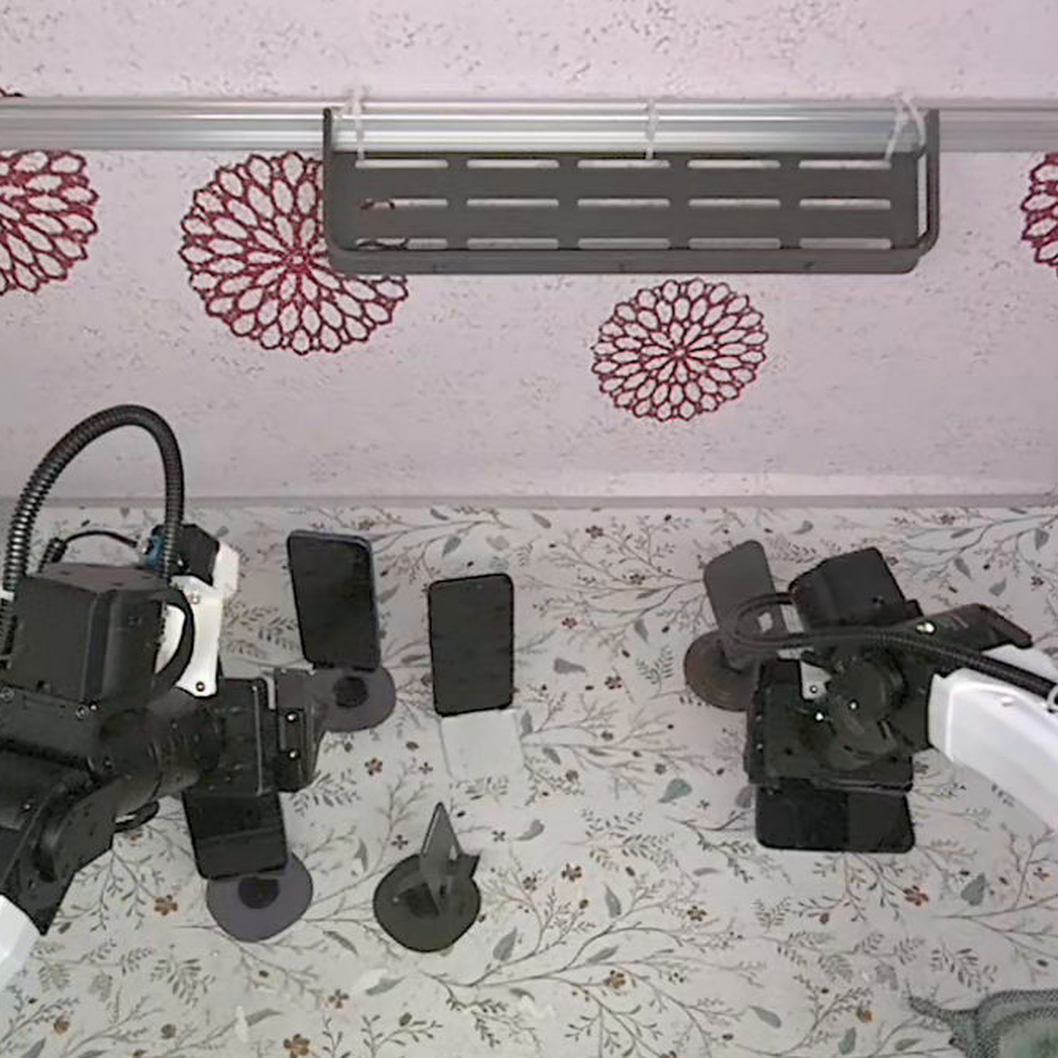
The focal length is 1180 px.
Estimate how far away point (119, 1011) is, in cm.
89.8
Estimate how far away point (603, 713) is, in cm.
107.7
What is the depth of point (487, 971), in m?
0.918
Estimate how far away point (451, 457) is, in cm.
124.2
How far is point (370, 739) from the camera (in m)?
1.055
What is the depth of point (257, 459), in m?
1.230
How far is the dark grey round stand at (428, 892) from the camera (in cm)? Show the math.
Opposite edges: (385, 935), (471, 849)
Actual size: about 10.0 cm
Size in pixels = sqrt((471 - 385)^2 + (935 - 849)^2) = 122 px
Depth = focal length * actual size / size in pixels = 1180 * 10.0 / 122 = 96.7 cm
